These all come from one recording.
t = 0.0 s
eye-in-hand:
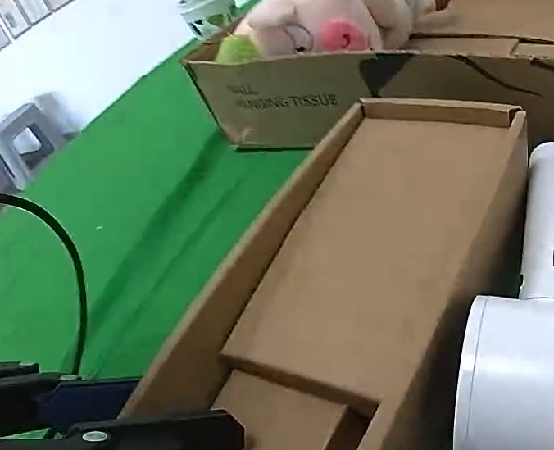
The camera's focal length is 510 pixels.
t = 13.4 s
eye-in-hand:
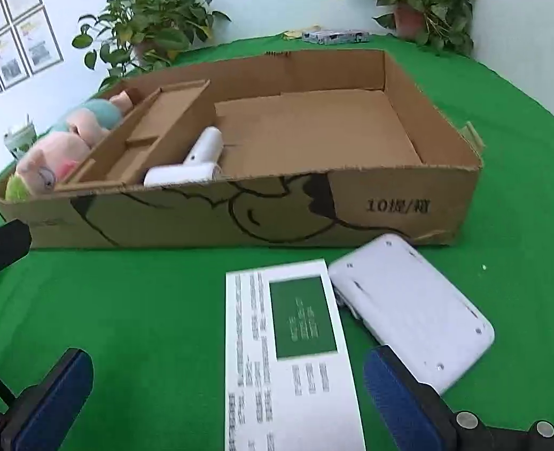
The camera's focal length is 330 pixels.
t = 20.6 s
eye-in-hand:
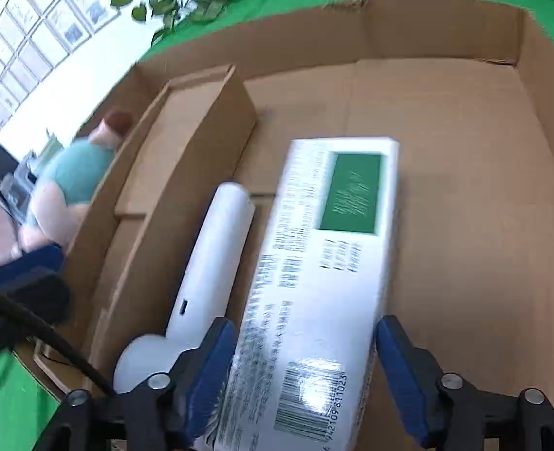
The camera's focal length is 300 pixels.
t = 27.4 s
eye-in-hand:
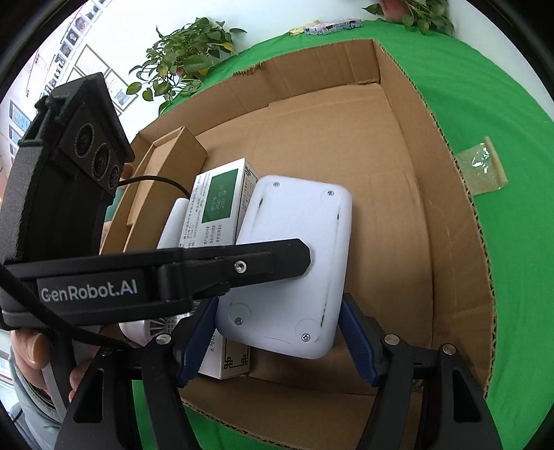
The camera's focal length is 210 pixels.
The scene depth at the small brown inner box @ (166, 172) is 8.5 inches.
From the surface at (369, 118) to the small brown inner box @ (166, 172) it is 9.3 inches.
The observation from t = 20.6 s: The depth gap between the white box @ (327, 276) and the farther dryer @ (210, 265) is 1.4 inches.
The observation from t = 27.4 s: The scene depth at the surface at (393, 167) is 6.0 inches.
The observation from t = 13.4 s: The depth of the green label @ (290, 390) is 5.3 inches.
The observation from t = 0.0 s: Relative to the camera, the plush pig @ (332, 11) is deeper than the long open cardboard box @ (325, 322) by 5.9 inches.
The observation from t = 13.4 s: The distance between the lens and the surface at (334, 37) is 34.5 inches.
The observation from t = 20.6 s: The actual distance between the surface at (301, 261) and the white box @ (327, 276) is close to 0.6 inches.
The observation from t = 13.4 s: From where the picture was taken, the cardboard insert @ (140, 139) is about 13.5 inches away.
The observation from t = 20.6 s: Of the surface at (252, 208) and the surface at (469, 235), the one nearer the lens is the surface at (469, 235).
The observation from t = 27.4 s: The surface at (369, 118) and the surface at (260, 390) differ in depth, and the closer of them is the surface at (260, 390).
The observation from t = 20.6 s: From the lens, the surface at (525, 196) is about 5.6 inches away.
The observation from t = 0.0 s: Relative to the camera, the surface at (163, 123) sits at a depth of 19.2 inches.
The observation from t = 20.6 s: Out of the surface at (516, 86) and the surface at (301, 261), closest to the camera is the surface at (301, 261).
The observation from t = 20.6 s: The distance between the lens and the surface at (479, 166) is 6.5 inches.
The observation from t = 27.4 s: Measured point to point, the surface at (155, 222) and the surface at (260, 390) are 7.6 inches apart.
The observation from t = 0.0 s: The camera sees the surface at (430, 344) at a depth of 5.0 inches.
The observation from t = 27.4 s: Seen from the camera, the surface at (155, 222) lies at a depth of 8.1 inches.
